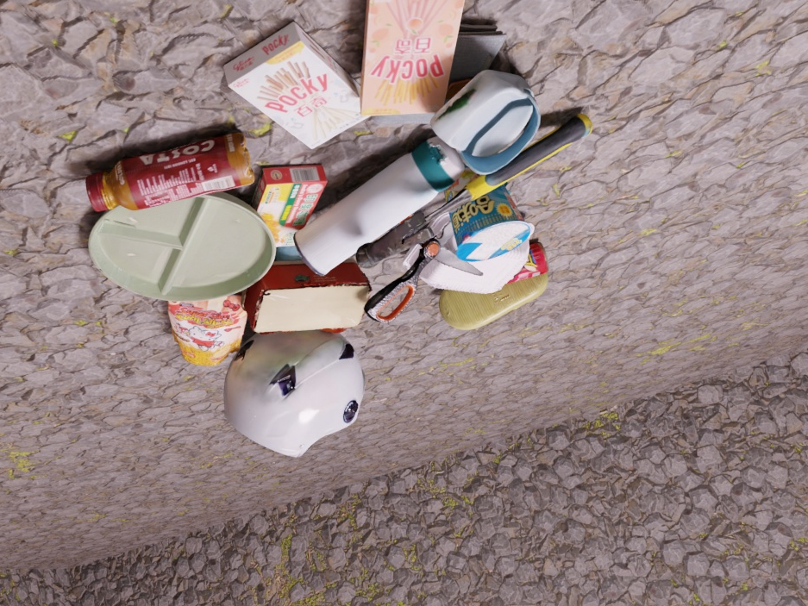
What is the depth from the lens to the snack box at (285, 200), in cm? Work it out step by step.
Edge pixels: (291, 164), (291, 246)
True size parallel to the image plane: about 10.4 cm
Apparent size = 246 - 164 = 82 px
Focal length: about 790 px
Depth = focal length * true size / apparent size = 790 * 10.4 / 82 = 100.2 cm
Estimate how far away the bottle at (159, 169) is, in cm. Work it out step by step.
Edge pixels: (87, 196), (249, 157)
True size parallel to the image plane: about 18.0 cm
Apparent size = sqrt((249 - 87)^2 + (196 - 157)^2) = 167 px
Depth = focal length * true size / apparent size = 790 * 18.0 / 167 = 85.1 cm
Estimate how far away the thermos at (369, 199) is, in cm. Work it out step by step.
Edge pixels: (302, 259), (455, 151)
True size parallel to the image plane: about 23.1 cm
Apparent size = sqrt((455 - 302)^2 + (259 - 151)^2) = 187 px
Depth = focal length * true size / apparent size = 790 * 23.1 / 187 = 97.6 cm
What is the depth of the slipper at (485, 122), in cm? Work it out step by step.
Edge pixels: (457, 152), (527, 83)
True size parallel to the image plane: about 10.3 cm
Apparent size = sqrt((527 - 457)^2 + (152 - 83)^2) = 98 px
Depth = focal length * true size / apparent size = 790 * 10.3 / 98 = 83.0 cm
